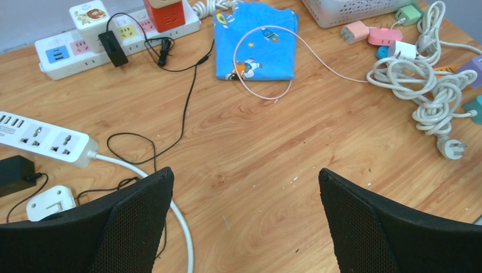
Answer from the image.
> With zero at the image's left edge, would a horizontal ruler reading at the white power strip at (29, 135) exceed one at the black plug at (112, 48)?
no
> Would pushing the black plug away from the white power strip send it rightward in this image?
yes
